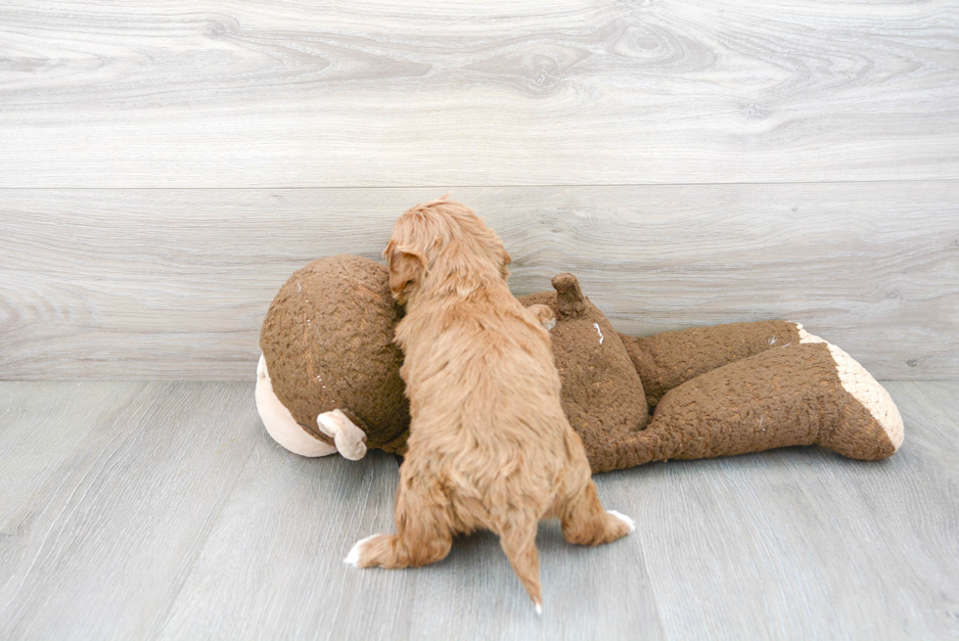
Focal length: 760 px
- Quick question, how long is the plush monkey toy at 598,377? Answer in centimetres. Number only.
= 54.3
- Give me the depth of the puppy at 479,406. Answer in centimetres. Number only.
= 52.3
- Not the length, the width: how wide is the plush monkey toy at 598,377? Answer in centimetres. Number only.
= 16.3
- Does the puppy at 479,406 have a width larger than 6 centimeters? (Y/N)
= Y
